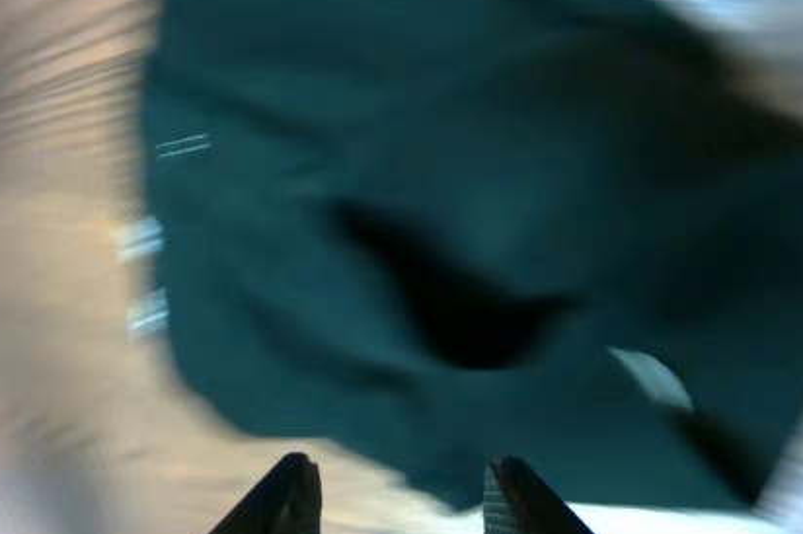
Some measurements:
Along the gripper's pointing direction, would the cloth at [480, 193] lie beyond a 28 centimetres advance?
No.

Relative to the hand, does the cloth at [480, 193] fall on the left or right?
Right.

